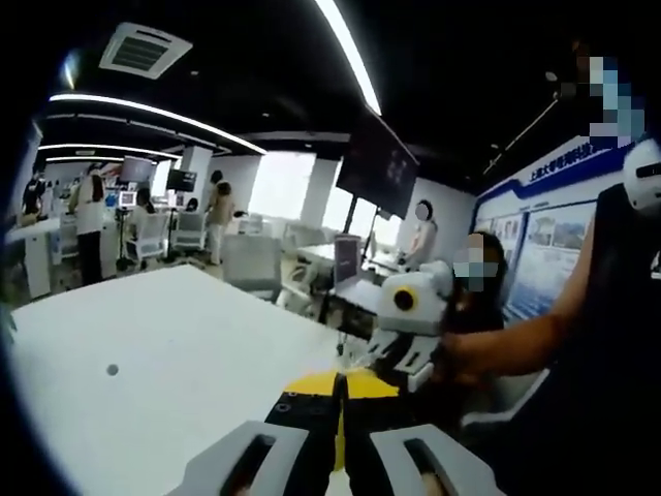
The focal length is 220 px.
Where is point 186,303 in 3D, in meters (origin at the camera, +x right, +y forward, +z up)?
(-0.574, 0.652, -0.127)

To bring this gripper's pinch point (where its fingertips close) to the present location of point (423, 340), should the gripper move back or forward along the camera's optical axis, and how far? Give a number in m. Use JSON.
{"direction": "forward", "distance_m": 0.118}

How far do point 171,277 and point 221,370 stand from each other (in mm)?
645

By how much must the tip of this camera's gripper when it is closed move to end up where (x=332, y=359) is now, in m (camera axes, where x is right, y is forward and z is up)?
(-0.027, 0.502, -0.223)

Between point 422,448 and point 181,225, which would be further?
point 181,225

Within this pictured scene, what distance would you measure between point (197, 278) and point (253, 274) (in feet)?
1.706

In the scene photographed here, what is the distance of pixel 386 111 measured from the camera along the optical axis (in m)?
2.322

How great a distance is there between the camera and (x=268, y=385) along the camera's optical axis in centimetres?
44.6

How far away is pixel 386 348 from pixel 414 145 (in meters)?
3.628

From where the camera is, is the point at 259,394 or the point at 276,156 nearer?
the point at 259,394

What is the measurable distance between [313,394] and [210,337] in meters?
0.606

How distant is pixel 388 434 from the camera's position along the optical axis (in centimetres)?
5.2

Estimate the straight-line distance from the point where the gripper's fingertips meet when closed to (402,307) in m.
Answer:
0.151

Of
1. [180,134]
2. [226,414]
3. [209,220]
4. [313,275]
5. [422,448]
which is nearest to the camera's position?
[422,448]

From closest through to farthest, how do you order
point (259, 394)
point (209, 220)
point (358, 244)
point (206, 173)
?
point (259, 394)
point (358, 244)
point (209, 220)
point (206, 173)

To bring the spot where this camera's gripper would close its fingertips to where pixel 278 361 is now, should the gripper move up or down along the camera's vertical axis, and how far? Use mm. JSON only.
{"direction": "down", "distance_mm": 204}

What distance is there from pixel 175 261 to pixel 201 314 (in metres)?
2.625

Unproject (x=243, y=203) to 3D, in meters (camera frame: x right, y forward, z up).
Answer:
(-2.473, 4.916, 1.649)

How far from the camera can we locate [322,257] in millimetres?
2132

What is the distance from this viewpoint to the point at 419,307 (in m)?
0.244

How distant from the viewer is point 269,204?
477.8 cm

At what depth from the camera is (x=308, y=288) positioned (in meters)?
2.208

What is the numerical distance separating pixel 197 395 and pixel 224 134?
14.603 ft

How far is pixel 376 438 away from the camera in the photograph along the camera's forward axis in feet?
0.167

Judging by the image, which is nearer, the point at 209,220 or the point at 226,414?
the point at 226,414

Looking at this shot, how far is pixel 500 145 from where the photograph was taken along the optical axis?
6.630ft

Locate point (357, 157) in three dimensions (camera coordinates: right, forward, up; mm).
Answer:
(54, 675, 378)
